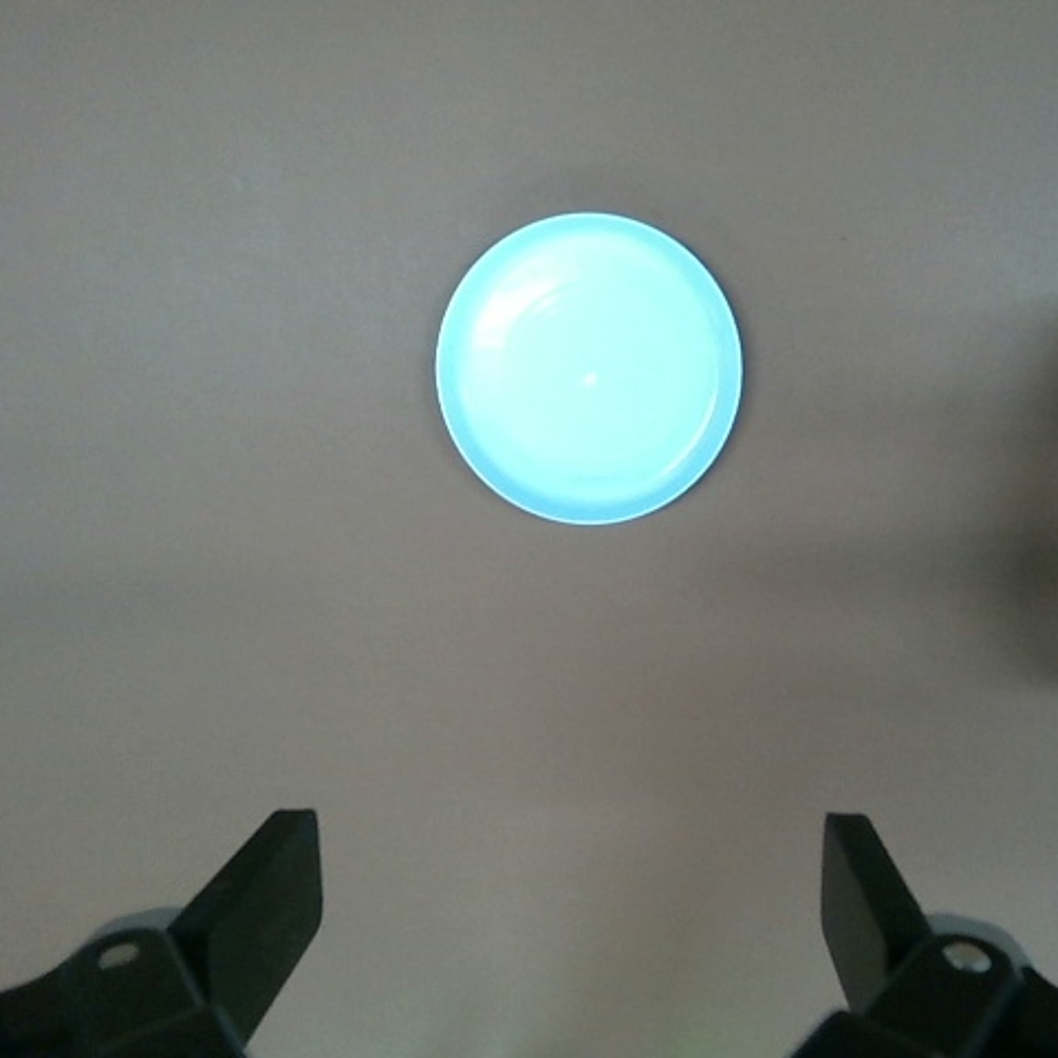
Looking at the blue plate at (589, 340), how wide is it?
Around 186 mm, I'd say.
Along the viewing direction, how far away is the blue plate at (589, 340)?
That's 522 mm.
